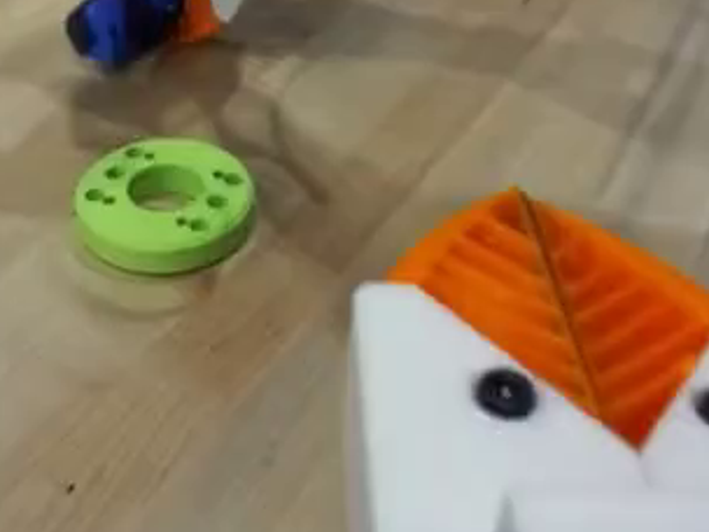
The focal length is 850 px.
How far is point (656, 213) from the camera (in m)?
0.47
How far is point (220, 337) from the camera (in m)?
0.38
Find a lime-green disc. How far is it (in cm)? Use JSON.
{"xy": [164, 197], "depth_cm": 45.0}
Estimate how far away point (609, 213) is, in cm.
46.5
